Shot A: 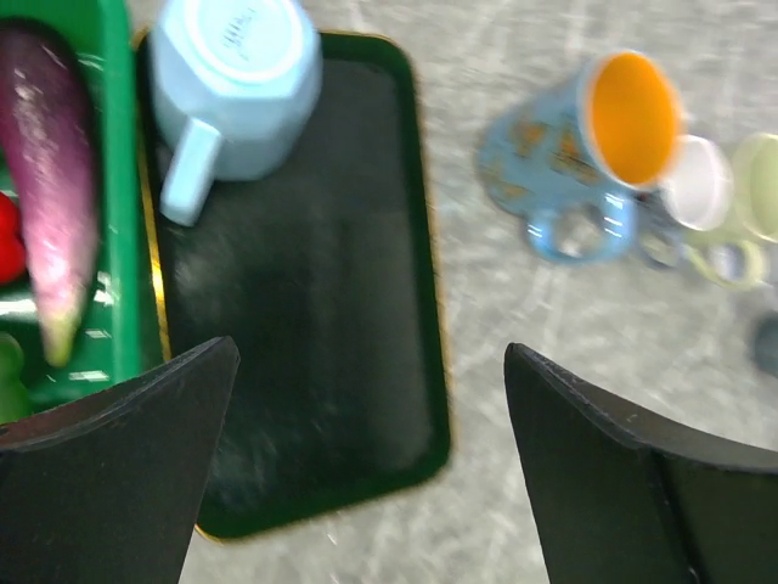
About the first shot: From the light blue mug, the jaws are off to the left as seen in the photo.
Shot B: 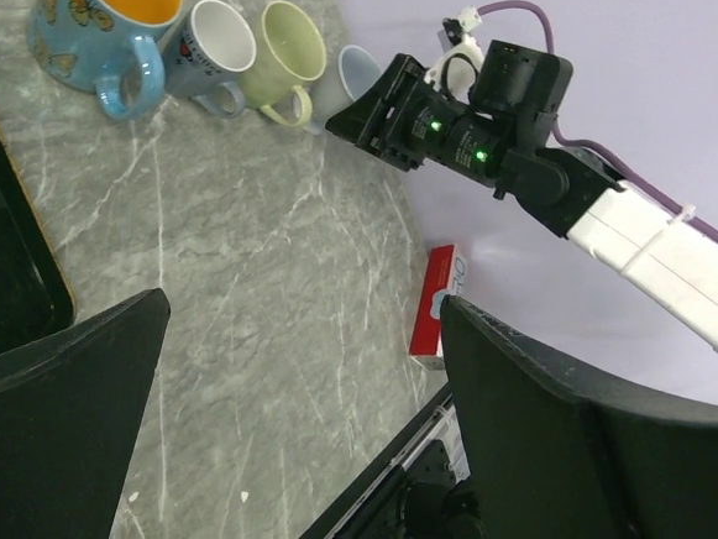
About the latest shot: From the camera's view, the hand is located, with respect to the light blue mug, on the right.
